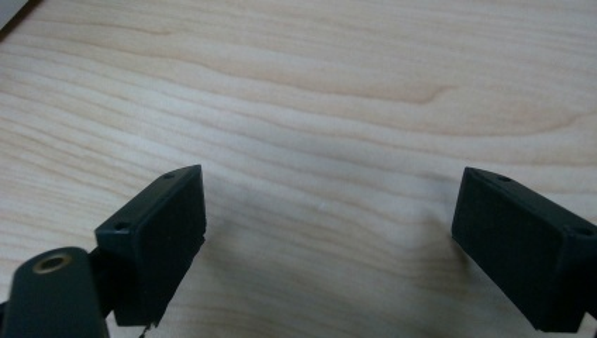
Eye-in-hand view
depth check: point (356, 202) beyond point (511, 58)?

Nope.

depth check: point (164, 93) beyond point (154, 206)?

Yep.

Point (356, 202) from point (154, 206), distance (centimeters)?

6.7 cm.

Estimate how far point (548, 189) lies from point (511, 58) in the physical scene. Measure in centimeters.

6.5 cm.

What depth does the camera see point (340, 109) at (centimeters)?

12.7 cm.

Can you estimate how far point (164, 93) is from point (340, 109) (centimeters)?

7.7 cm.

